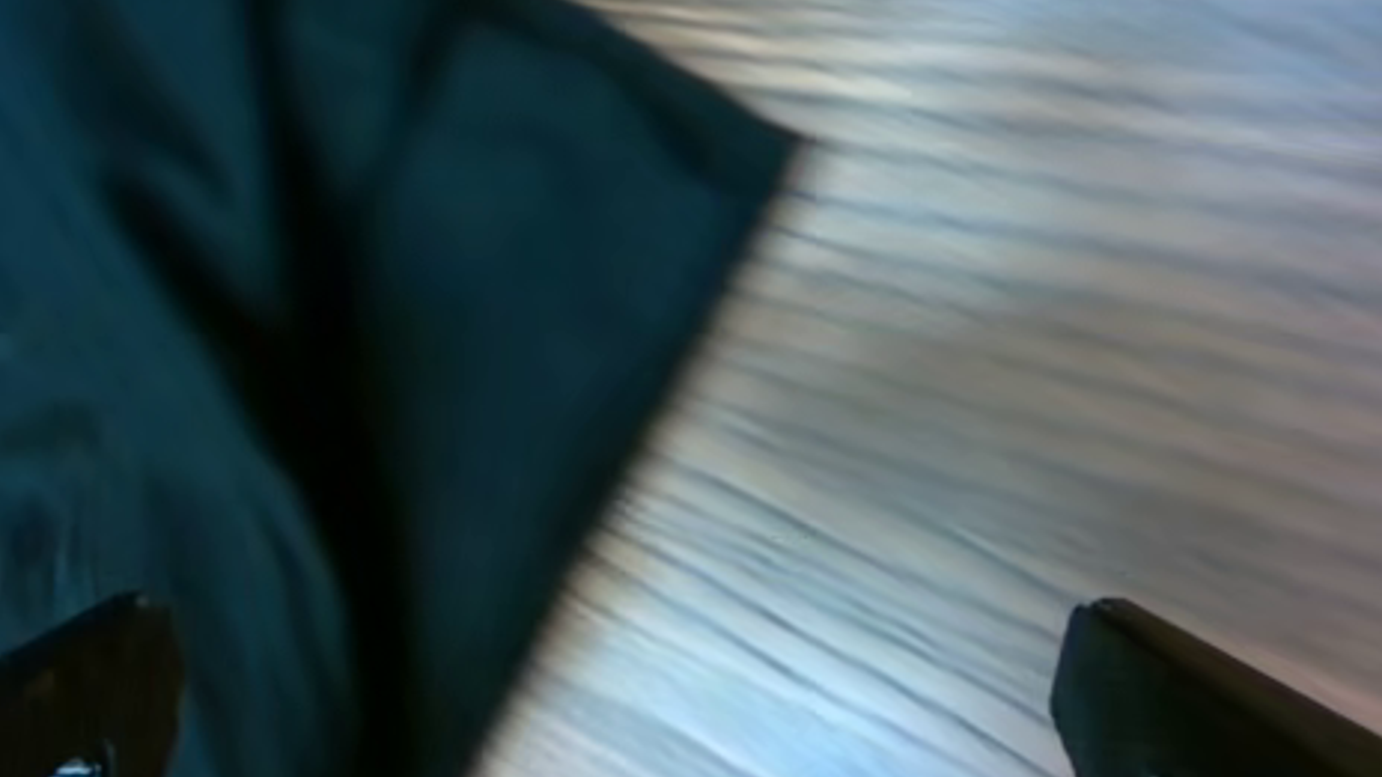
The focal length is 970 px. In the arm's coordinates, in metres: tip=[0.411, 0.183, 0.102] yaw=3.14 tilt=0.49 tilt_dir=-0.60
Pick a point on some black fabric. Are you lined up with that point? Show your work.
Black fabric: at (332, 209)
Spot straight below the gripper: (842, 387)
Gap right in the picture ≈ -0.116 m
Gap up in the picture ≈ 0.033 m
Picture right, in the arm's axes = (cos(yaw), sin(yaw)) = (cos(3.14), sin(3.14)) = (-1.000, 0.002)
Picture up, in the arm's axes = (-sin(yaw), cos(yaw)) = (-0.002, -1.000)
Move = gap right × picture right + gap up × picture up = -0.116 × (-1.000, 0.002) + 0.033 × (-0.002, -1.000) = (0.116, -0.033) m
New position = tip + move = (0.411, 0.183) + (0.116, -0.033) = (0.527, 0.150) m
Distance to move = √(0.116² + (-0.033)²) = 0.121 m
Lined up (within 0.02 m)? 0.121 ≥ 0.02, so no
